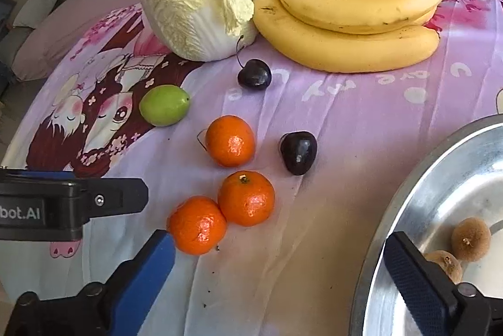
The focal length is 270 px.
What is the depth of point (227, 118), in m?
0.182
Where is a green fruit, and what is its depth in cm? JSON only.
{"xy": [165, 105], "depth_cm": 21.8}
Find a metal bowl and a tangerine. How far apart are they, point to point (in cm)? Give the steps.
Metal bowl: pixel (501, 169), depth ≈ 13.5 cm
Tangerine: pixel (197, 225), depth ≈ 15.3 cm
Difference in the image plane ≈ 19.9 cm
Depth difference = 15.3 − 13.5 = 1.8 cm
Straight-line distance = √(difference in the image plane² + depth difference²) = √(19.9² + 1.8²) = 20.0 cm
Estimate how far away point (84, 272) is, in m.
0.183
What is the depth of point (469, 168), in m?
0.136
